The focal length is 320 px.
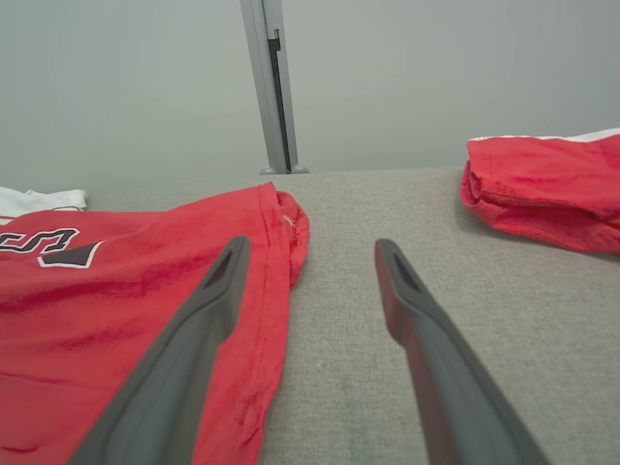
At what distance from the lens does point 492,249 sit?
0.237m

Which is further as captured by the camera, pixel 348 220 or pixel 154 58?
pixel 154 58

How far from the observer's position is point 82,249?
231 millimetres

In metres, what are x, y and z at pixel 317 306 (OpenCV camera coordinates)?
(0.005, 0.048, 0.206)

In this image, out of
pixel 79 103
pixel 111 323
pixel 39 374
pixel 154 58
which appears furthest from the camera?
pixel 79 103

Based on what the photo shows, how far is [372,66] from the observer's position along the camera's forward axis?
22.54 inches

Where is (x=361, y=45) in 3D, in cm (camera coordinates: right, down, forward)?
(9.2, -33.2, 55.4)

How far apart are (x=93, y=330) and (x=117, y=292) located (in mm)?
29

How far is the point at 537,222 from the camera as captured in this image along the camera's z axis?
0.768ft

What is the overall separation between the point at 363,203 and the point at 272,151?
419 millimetres

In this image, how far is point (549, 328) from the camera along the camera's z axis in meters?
0.180

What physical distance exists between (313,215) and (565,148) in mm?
247

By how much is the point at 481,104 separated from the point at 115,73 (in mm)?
709

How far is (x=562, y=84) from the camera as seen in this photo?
55.5cm

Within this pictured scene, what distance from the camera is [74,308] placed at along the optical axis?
19.2 centimetres

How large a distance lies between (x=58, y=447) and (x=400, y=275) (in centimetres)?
16.5

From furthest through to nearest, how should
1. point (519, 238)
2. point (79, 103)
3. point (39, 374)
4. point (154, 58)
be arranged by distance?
1. point (79, 103)
2. point (154, 58)
3. point (519, 238)
4. point (39, 374)

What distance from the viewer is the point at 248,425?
0.136 m

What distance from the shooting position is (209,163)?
2.313 ft

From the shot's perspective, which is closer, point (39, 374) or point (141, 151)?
point (39, 374)

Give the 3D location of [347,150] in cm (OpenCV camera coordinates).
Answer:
(7.8, -17.3, 67.0)

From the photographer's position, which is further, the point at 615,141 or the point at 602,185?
the point at 615,141

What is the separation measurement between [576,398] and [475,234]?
133 mm
